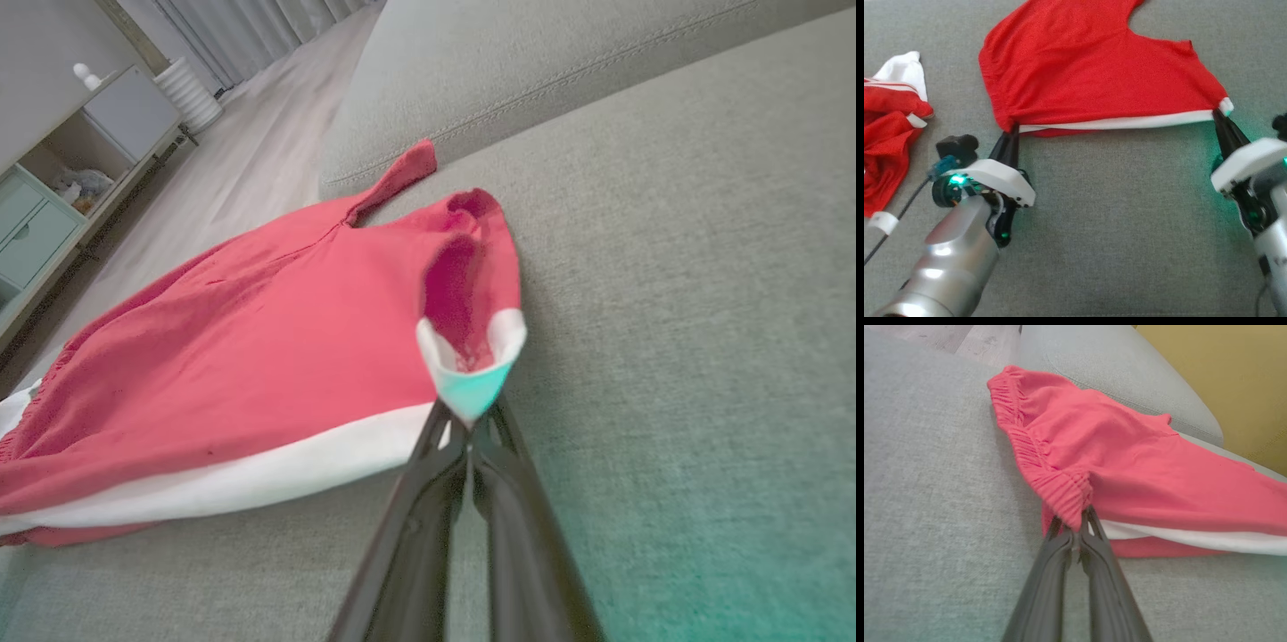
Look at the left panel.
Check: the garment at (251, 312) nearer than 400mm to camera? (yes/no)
Yes.
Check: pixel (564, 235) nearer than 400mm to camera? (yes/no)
Yes.
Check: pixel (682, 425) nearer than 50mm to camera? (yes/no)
No.
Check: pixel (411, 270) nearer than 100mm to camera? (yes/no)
No.
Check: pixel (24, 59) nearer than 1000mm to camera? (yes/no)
No.
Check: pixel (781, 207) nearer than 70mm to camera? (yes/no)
No.
